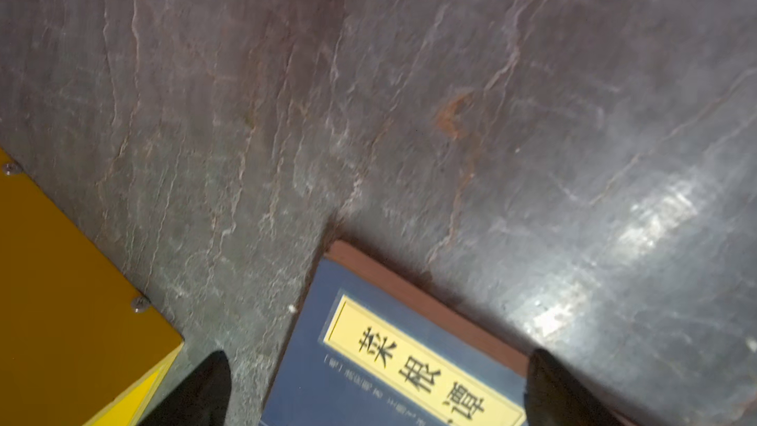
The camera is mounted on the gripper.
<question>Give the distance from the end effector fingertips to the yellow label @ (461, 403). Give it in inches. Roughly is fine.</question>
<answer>~3 inches.</answer>
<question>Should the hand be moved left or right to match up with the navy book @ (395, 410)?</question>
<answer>Right.</answer>
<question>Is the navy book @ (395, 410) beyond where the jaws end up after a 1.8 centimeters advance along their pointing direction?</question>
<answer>Yes.</answer>
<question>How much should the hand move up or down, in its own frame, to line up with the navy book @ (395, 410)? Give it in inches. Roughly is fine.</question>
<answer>3 inches down.</answer>
